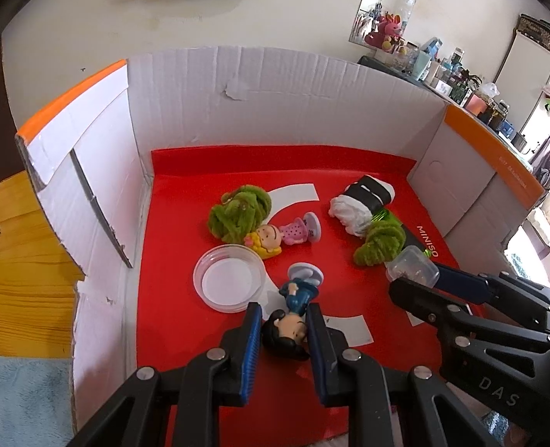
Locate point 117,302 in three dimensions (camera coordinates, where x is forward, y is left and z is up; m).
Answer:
(0.107, 0.089, -0.041)

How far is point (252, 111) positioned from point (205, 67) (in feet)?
0.16

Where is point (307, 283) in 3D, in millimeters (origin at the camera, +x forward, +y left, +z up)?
(120, -17, -31)

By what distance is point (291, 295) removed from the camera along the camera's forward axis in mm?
116

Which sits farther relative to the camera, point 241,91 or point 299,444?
point 241,91

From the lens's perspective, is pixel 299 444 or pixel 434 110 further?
pixel 434 110

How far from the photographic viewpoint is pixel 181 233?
152 millimetres

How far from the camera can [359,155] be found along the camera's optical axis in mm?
208

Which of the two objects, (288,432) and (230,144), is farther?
(230,144)

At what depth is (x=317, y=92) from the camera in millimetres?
161

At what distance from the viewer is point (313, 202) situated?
7.45 inches

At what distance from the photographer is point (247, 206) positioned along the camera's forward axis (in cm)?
13.7

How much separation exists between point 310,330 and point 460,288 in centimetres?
11.6

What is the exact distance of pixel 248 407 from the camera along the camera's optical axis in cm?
8.9

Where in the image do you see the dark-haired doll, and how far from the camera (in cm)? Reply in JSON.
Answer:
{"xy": [289, 322], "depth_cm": 10.2}

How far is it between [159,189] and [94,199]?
0.278ft

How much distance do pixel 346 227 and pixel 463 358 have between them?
12.9 centimetres

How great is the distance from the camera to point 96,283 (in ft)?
0.29
